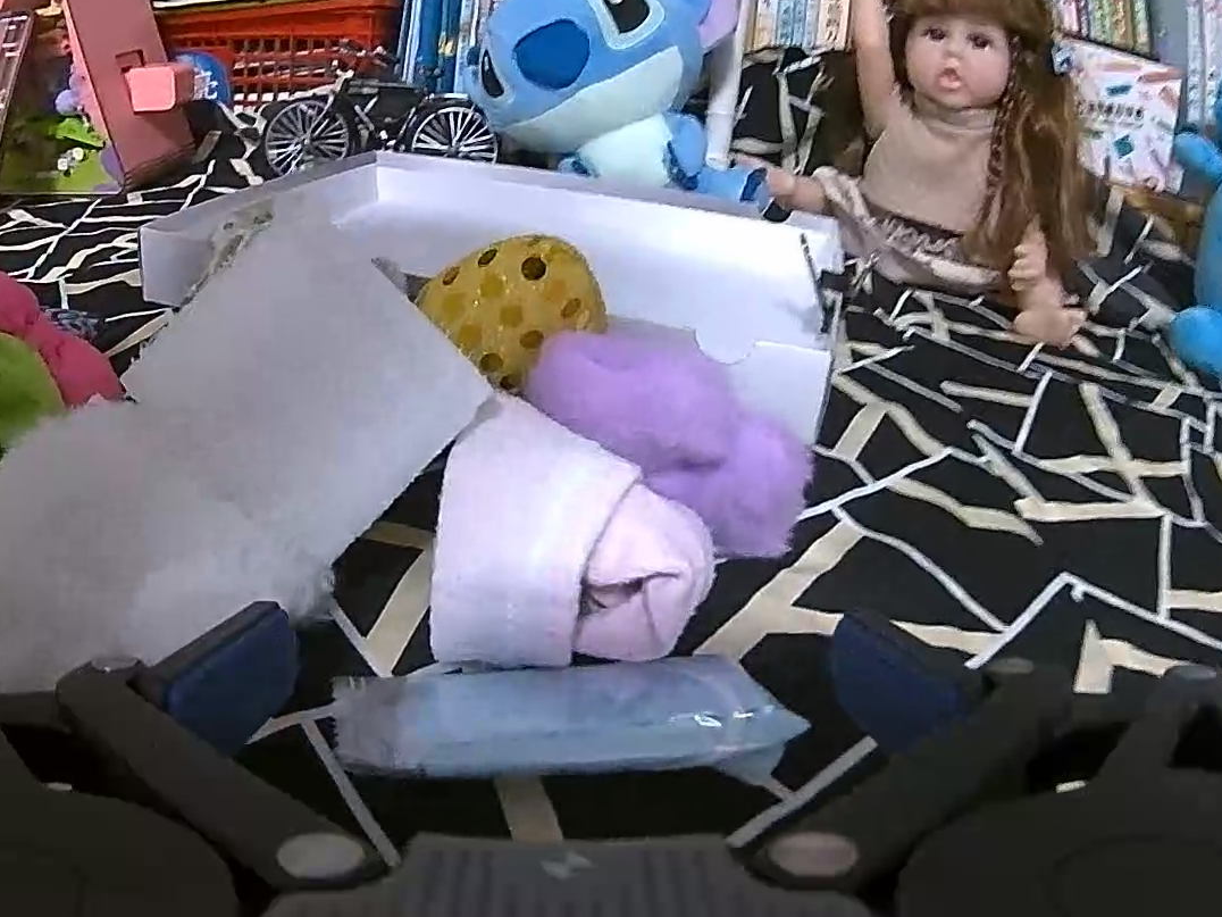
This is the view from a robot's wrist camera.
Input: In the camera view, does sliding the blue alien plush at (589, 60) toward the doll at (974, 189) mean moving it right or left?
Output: right
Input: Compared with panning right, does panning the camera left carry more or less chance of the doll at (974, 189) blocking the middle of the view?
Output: less
